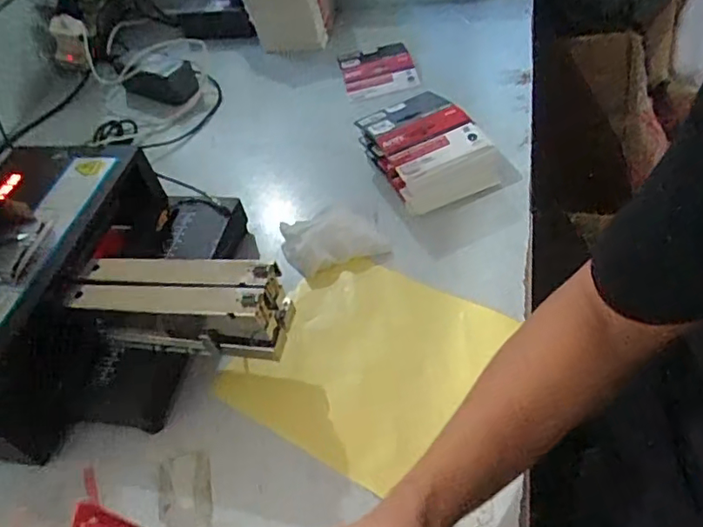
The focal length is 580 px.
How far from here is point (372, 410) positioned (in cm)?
50.0

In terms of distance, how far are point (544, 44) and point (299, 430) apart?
748 mm

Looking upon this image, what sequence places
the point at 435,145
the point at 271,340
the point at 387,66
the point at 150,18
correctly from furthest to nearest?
the point at 150,18 > the point at 387,66 > the point at 435,145 > the point at 271,340

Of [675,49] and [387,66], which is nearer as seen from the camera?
[387,66]

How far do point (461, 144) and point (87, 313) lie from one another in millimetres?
398

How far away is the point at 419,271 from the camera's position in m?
0.589

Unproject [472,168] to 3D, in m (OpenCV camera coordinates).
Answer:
(0.127, -0.101, 0.615)

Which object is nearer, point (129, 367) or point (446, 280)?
point (129, 367)

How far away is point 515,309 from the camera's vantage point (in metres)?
0.545

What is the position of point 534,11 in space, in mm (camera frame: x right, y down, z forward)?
(274, -377, 873)

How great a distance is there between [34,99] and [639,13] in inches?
46.96

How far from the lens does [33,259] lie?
51.2 cm

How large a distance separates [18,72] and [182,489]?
79.4 centimetres

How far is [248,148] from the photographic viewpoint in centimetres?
75.7

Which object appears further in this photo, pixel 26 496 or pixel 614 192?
pixel 614 192

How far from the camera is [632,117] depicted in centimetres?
100.6

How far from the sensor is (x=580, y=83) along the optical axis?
985 millimetres

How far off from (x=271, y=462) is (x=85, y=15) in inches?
34.18

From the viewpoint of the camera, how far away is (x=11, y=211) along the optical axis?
525 mm

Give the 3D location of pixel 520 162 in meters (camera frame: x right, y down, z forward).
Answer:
(0.194, -0.116, 0.669)

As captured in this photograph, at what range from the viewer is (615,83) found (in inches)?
39.07

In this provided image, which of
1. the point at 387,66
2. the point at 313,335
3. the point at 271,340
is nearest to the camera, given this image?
the point at 271,340

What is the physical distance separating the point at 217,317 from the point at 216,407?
114 mm
